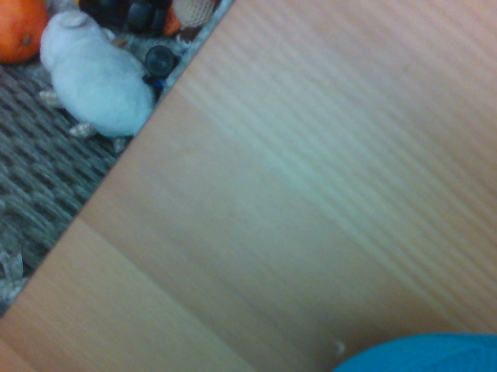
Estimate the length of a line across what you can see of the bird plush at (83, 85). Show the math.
Physical size ≈ 7.4 cm
Edge pixels: (62, 106), (121, 49)
Size in the image = √((121 − 62)² + (106 − 49)²) = 82 px
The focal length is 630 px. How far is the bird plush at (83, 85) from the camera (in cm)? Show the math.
Distance from the camera = focal length × physical size / size in the image = 630 × 7.4 / 82 = 56.9 cm
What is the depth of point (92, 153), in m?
0.578
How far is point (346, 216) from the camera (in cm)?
16.7
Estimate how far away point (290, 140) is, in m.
0.166
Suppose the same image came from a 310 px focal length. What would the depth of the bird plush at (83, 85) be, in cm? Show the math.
Distance from the camera = focal length × physical size / size in the image = 310 × 7.4 / 82 = 28.0 cm
